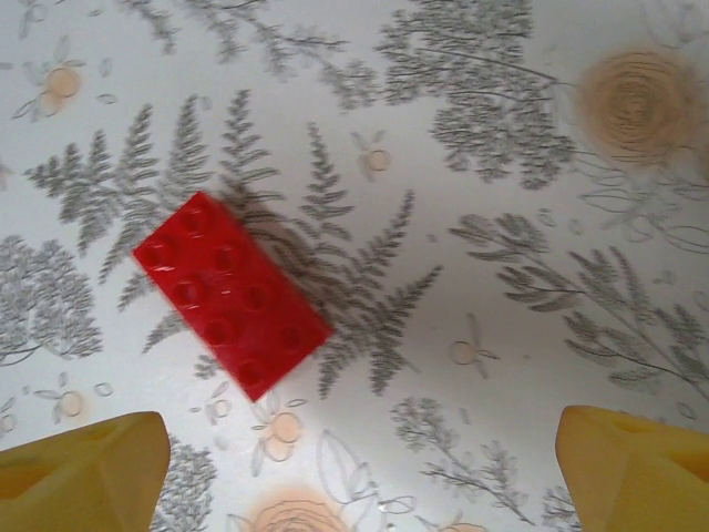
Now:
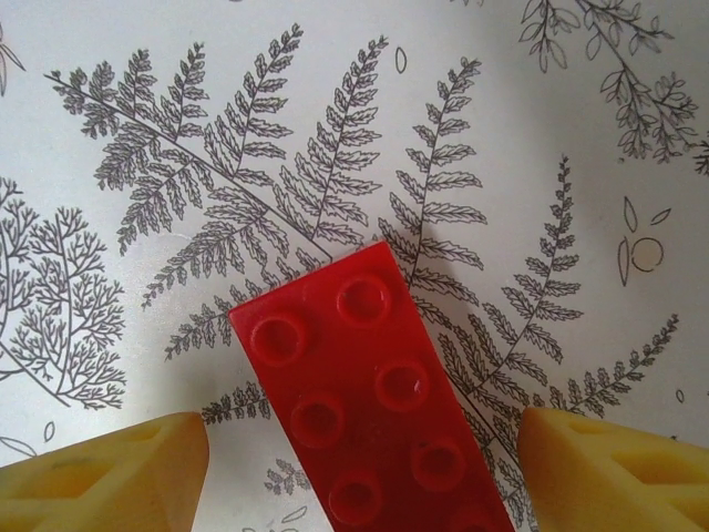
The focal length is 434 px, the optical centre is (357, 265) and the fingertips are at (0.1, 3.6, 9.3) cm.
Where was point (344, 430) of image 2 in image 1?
[199, 293]
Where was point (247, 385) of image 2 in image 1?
[169, 312]
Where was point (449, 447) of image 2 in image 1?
[259, 286]
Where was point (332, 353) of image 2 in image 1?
[186, 254]
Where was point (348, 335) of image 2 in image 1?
[191, 243]
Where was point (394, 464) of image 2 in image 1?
[234, 306]
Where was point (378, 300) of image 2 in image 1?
[201, 220]
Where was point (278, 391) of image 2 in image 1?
[164, 286]
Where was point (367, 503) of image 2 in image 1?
[223, 332]
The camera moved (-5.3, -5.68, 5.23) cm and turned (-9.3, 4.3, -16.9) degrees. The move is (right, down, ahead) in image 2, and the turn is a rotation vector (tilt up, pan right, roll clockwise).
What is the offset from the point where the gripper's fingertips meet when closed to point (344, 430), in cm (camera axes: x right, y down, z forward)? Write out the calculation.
Same point in image 1: (199, 293)
Lens distortion: small
Corrected for the turn = (199, 293) rotated by (9.3, -4.3, 16.9) degrees = (168, 169)
Parallax in y = 169 - 430 = -261 px
Pixels from centre = 169 - 265 = -96 px
Depth = (focal length · move down - pixels from centre · move ahead) / parallax = (434 · (-5.68) - (-96) · 5.23) / (-261) = (-2465.12 - (-502.08)) / (-261) = -1963.04 / (-261) = 7.5 cm
Right of the camera = (x - centre x) · depth / focal length = (344 - 357) · 7.5 / 434 = -0.2 cm
Down from the camera = (y - centre y) · depth / focal length = (430 - 265) · 7.5 / 434 = 2.9 cm
From the fingertips = (right, down, depth) - fingertips = (-0.2, 2.9, 7.5) - (0.1, 3.6, 9.3) = (-0.3, -0.7, -1.8) cm
Between the fingers? maybe
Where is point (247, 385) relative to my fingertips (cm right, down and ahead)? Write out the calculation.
Same point in image 1: (169, 312)
Lens distortion: small
Corrected for the turn = (169, 312) rotated by (9.3, -4.3, 16.9) degrees = (133, 179)
Parallax in y = 179 - 385 = -206 px
Pixels from centre = 179 - 265 = -86 px
Depth = (focal length · move down - pixels from centre · move ahead) / parallax = (434 · (-5.68) - (-86) · 5.23) / (-206) = (-2465.12 - (-449.78)) / (-206) = -2015.34 / (-206) = 9.8 cm
Right of the camera = (x - centre x) · depth / focal length = (247 - 357) · 9.8 / 434 = -2.5 cm
Down from the camera = (y - centre y) · depth / focal length = (385 - 265) · 9.8 / 434 = 2.7 cm
From the fingertips = (right, down, depth) - fingertips = (-2.5, 2.7, 9.8) - (0.1, 3.6, 9.3) = (-2.6, -0.9, 0.5) cm
Between the fingers? maybe
